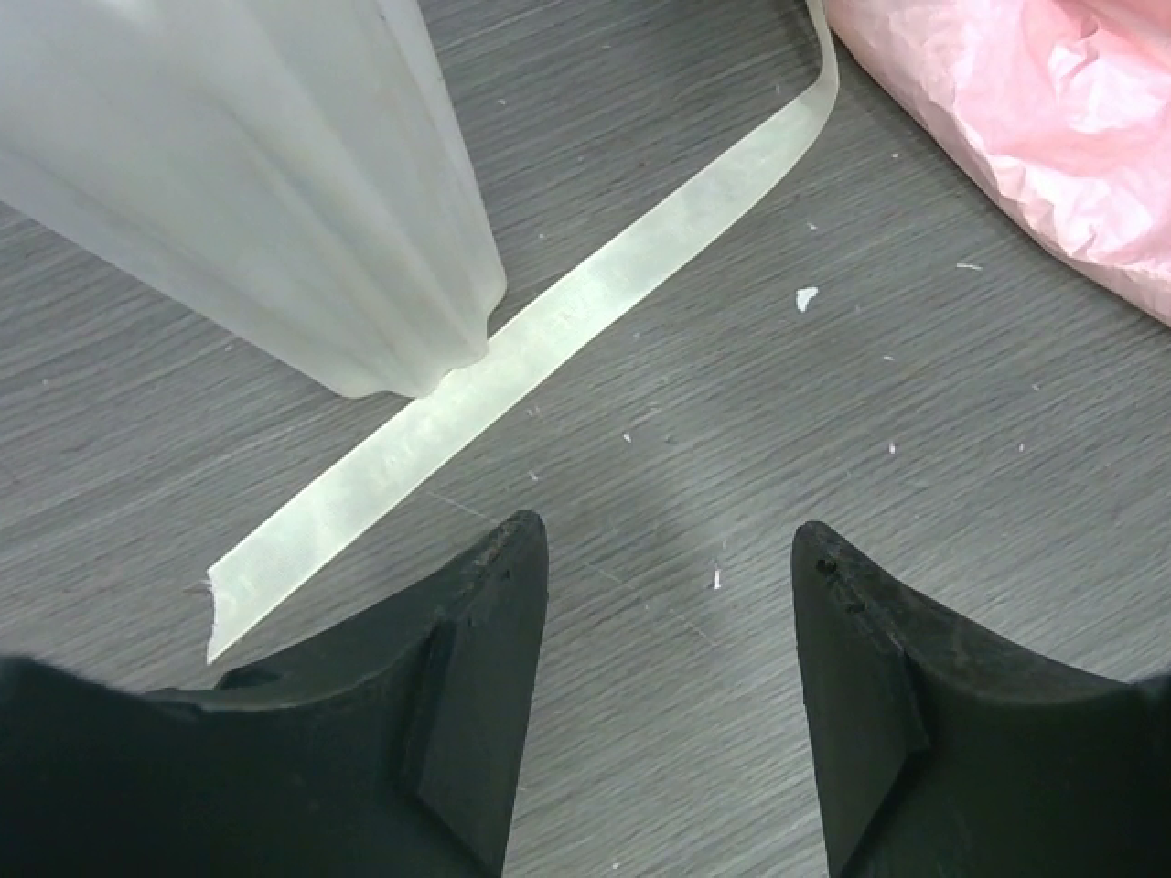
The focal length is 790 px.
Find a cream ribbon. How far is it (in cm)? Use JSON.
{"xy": [363, 485], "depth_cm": 26.3}
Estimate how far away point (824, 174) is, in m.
0.295
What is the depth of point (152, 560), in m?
0.253
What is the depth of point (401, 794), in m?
0.073
